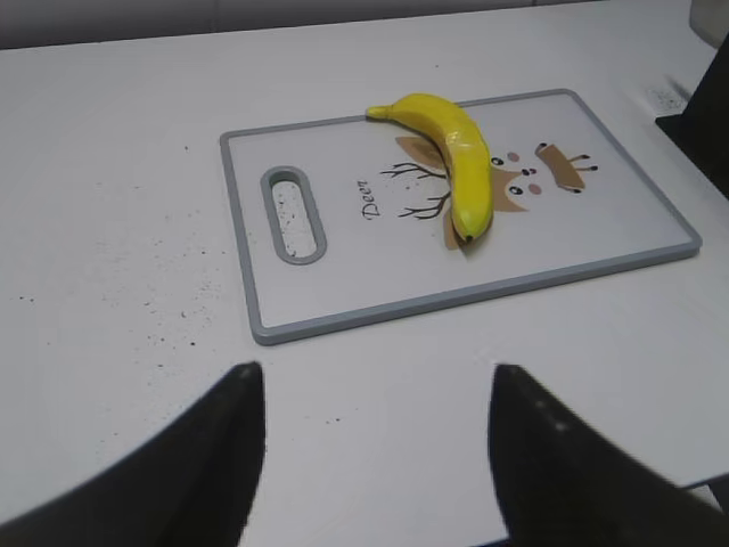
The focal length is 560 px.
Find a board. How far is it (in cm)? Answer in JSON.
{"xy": [343, 309], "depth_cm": 40.7}
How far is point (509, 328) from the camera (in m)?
0.410
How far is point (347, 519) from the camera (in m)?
0.323
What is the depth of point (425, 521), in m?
0.324
